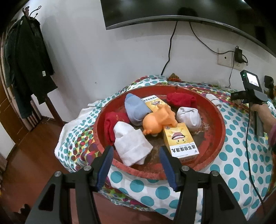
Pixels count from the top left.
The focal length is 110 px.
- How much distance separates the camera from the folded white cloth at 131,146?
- about 15.1 cm
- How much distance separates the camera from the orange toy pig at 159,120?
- about 18.9 cm
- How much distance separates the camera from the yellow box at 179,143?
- about 15.9 cm
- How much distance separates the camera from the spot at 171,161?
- about 8.4 cm
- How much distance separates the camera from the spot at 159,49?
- about 37.6 cm
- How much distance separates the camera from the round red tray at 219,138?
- about 15.2 cm
